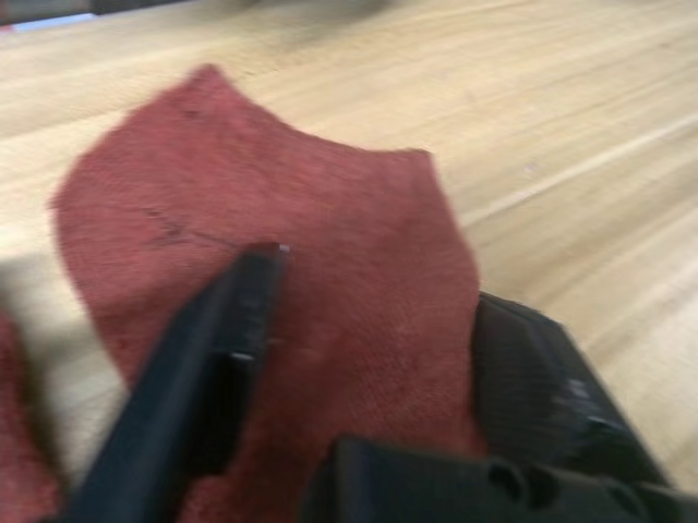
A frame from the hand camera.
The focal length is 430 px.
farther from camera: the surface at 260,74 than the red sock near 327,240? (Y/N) Y
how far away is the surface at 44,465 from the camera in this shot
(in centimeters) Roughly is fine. about 8 centimeters
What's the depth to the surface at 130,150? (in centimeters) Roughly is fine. about 11 centimeters
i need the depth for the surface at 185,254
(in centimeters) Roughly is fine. about 10 centimeters
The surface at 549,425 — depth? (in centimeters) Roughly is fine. about 7 centimeters
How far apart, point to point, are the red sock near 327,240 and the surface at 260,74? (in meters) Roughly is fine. about 0.09 meters
